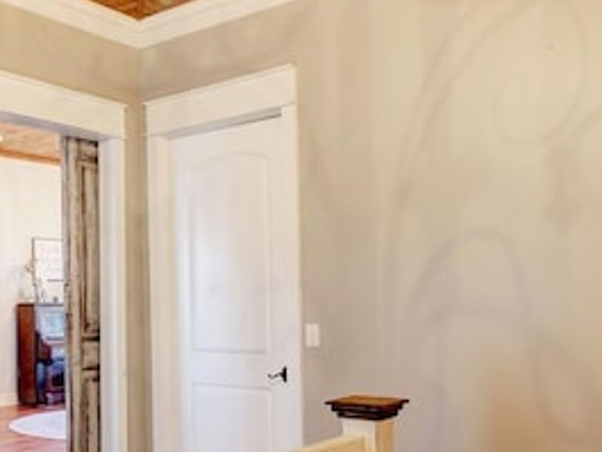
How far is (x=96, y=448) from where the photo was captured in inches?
156

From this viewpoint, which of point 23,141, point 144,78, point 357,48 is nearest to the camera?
point 357,48

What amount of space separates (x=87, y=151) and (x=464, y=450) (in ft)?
8.44

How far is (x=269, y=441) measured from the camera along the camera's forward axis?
12.0 ft

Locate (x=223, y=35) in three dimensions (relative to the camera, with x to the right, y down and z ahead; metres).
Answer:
(-0.44, -1.02, 3.97)

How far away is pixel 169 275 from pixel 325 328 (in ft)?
3.49

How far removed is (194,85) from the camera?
13.3 ft

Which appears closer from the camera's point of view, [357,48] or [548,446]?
[548,446]

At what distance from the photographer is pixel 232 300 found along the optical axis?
3.86 m

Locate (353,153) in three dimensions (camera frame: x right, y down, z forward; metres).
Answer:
(0.22, -0.33, 3.53)

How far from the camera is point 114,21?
13.4ft

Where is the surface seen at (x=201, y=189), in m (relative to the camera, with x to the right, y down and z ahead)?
(-0.57, -0.21, 4.05)

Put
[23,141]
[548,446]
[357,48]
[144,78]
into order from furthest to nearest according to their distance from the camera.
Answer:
1. [23,141]
2. [144,78]
3. [357,48]
4. [548,446]

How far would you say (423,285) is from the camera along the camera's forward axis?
330 centimetres

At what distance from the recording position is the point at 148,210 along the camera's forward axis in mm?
4144

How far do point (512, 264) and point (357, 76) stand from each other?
1.11 m

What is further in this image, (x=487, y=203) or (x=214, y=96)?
(x=214, y=96)

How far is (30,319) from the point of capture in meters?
7.80

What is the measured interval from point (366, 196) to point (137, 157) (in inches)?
57.5

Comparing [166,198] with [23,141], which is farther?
[23,141]

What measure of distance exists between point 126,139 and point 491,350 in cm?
228

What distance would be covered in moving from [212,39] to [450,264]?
1.79 meters

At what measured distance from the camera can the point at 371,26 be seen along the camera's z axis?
355 centimetres
